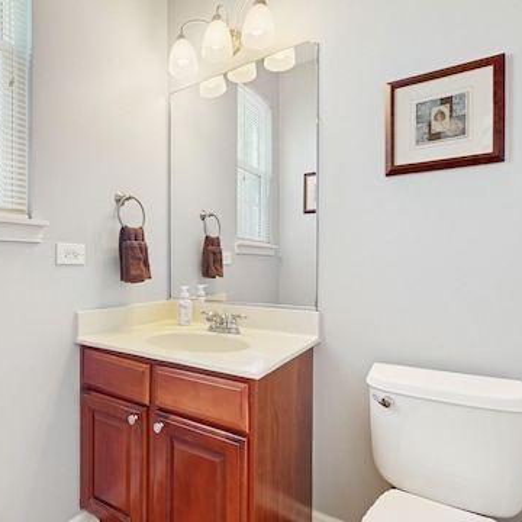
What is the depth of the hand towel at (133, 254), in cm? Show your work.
Opposite edges: (132, 226), (135, 283)
Actual size ≈ 26.2 cm
Size in pixels = √((135 - 132)² + (283 - 226)²) = 57 px
Focal length ≈ 370 px
Distance from the camera = focal length × actual size / size in pixels = 370 × 26.2 / 57 = 170.1 cm
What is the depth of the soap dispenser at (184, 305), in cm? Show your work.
Opposite edges: (185, 285), (185, 325)
Actual size ≈ 20.5 cm
Size in pixels = 325 - 285 = 40 px
Distance from the camera = focal length × actual size / size in pixels = 370 × 20.5 / 40 = 189.6 cm
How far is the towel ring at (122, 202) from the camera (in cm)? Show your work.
Opposite edges: (122, 192), (122, 226)
Actual size ≈ 16.4 cm
Size in pixels = 226 - 192 = 34 px
Distance from the camera = focal length × actual size / size in pixels = 370 × 16.4 / 34 = 178.5 cm
